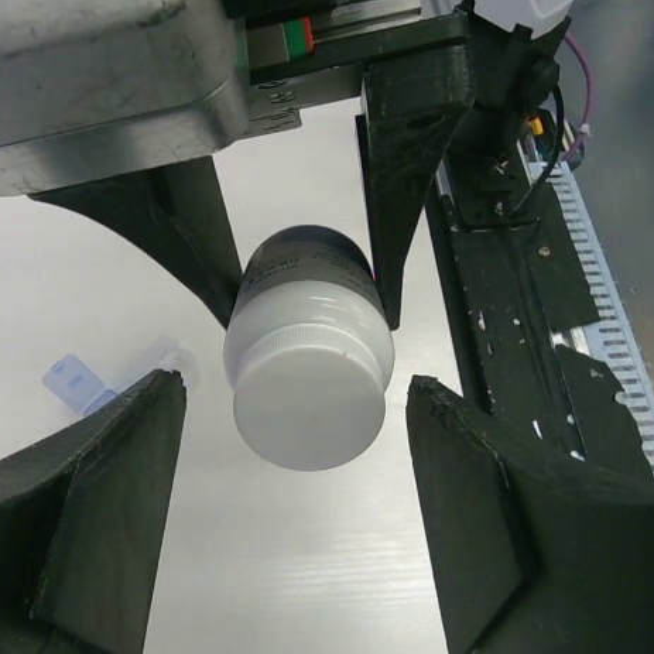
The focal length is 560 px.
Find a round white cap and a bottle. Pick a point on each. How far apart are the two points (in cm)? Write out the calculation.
Round white cap: at (310, 407), depth ≈ 13.9 cm
Bottle: at (310, 339), depth ≈ 13.5 cm
Gap across the image ≈ 1.7 cm
Depth gap = 13.9 − 13.5 = 0.4 cm
Distance = √(gap across the image² + depth gap²) = √(1.7² + 0.4²) = 1.7 cm
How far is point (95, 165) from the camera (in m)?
0.08
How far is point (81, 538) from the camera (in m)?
0.08
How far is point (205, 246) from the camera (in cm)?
17.3
